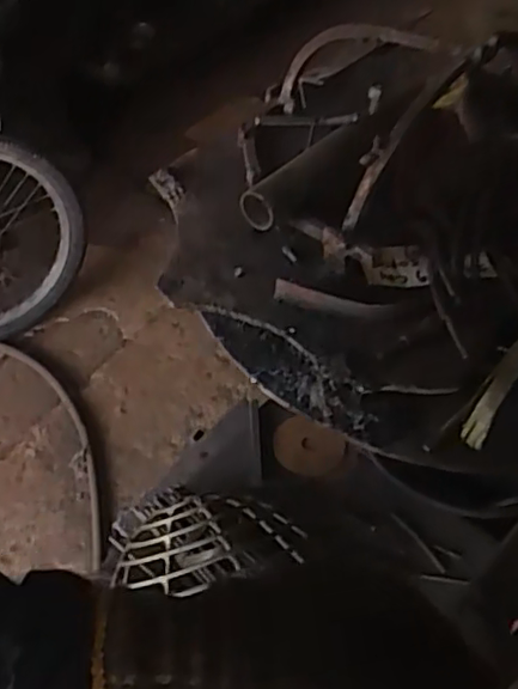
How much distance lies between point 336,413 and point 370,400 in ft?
0.077

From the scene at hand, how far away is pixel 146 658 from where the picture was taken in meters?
0.283

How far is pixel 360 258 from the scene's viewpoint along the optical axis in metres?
0.509

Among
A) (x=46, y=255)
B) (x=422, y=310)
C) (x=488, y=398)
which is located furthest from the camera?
(x=46, y=255)

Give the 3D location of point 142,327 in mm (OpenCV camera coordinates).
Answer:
(-262, -39, 1619)

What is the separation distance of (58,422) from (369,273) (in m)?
1.076

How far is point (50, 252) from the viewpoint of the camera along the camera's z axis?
1.548 meters

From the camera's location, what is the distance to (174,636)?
28.9cm

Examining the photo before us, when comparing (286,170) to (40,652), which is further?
(286,170)

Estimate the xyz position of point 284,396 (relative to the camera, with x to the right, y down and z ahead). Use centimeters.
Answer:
(1.7, 3.5, 49.9)

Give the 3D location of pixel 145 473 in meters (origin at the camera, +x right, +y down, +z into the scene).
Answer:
(-0.218, 0.246, 1.385)

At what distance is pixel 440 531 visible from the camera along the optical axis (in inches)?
29.63

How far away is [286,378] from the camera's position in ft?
1.658

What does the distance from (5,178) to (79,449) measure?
1.801ft

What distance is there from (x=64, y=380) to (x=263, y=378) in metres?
1.092

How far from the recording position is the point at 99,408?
147.7cm

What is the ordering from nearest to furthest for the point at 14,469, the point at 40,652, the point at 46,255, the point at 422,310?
1. the point at 40,652
2. the point at 422,310
3. the point at 14,469
4. the point at 46,255

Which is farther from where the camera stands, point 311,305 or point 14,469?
point 14,469

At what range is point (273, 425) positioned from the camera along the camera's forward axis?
833 millimetres

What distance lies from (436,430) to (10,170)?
1.140m

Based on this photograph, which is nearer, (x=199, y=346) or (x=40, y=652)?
(x=40, y=652)

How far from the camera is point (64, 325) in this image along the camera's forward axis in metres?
1.621

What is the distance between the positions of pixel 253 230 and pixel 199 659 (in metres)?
0.343
